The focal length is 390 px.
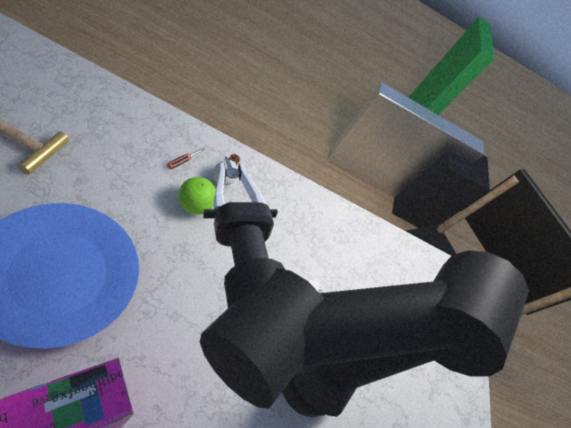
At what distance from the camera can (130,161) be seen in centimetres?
84.4

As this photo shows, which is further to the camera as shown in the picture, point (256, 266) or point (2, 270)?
point (2, 270)

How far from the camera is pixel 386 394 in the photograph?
2.656 feet

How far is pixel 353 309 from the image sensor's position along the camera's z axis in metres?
0.388

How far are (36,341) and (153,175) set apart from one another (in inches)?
15.68

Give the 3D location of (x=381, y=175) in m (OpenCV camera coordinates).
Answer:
(0.536, -0.219, 2.230)

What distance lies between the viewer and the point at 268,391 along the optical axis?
343 millimetres

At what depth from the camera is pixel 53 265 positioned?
66.5 cm

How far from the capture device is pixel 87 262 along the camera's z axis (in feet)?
2.271

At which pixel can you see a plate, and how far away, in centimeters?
[50, 275], 65.5 centimeters

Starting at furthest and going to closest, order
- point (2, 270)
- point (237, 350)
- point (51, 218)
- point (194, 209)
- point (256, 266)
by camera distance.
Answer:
point (194, 209), point (51, 218), point (2, 270), point (256, 266), point (237, 350)

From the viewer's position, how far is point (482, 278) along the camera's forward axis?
41.9 centimetres

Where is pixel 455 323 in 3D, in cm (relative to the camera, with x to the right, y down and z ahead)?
(16.8, 10.8, 39.8)

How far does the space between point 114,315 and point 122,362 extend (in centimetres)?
7.9

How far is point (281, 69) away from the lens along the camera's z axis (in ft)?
8.369

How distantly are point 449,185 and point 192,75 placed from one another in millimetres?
1496

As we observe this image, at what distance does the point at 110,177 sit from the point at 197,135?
248mm

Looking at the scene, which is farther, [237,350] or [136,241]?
[136,241]

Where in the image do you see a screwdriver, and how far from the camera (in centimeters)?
[182,160], 88.4 centimeters
